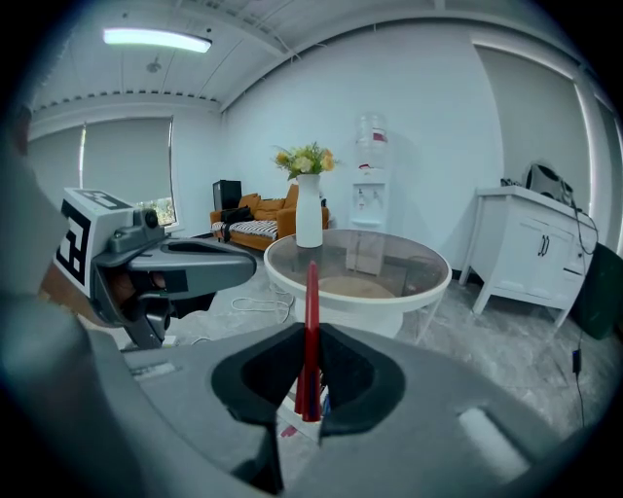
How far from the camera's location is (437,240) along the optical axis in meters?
1.06

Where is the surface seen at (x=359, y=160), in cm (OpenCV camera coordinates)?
(37.6, -71.1, 106.0)

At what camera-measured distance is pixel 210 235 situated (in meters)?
2.72

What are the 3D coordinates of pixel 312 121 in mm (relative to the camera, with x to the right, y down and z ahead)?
(-4, -1492, 1400)

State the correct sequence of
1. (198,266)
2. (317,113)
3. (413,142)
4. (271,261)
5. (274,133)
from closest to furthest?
(198,266) → (271,261) → (413,142) → (317,113) → (274,133)

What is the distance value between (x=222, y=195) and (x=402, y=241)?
106.98 inches

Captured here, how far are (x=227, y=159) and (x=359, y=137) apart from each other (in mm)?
2870

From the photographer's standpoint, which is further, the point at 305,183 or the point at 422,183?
the point at 422,183

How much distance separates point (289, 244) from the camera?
54.7 cm

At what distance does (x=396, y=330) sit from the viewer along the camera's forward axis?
0.44 m

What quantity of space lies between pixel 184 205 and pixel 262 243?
231.4 centimetres

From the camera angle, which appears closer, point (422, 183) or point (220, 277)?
point (220, 277)

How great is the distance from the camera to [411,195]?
1.10 meters

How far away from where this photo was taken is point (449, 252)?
3.353ft

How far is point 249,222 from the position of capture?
170.2cm

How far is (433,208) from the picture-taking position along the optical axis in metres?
1.02

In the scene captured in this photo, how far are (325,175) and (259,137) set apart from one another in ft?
4.65

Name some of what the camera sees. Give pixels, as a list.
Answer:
- white cabinet (530, 252)
